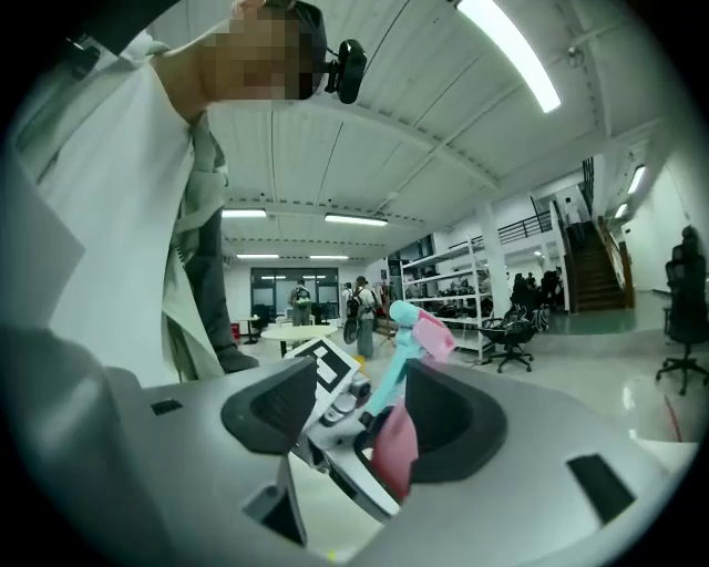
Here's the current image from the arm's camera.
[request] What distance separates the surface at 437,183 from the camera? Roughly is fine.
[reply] 2.4 m
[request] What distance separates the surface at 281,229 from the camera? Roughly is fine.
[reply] 3.8 m
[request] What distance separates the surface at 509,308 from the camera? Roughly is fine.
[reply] 2.2 m
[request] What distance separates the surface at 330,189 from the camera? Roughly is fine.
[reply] 2.6 m
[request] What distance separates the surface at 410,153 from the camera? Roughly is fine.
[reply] 1.8 m
